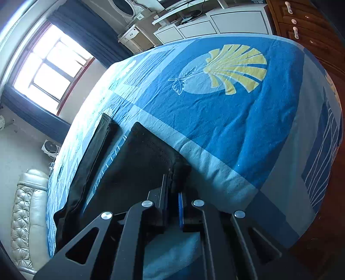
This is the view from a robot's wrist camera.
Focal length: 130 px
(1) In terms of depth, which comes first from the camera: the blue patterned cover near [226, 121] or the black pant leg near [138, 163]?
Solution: The blue patterned cover.
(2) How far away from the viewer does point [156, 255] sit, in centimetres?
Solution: About 9.5 centimetres.
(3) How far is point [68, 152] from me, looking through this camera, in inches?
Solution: About 24.6 inches.
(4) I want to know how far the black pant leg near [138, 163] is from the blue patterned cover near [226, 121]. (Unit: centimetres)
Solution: About 10.6 centimetres.
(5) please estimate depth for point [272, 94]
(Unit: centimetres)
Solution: About 9.3 centimetres.
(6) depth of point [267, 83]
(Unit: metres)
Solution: About 0.099 metres.
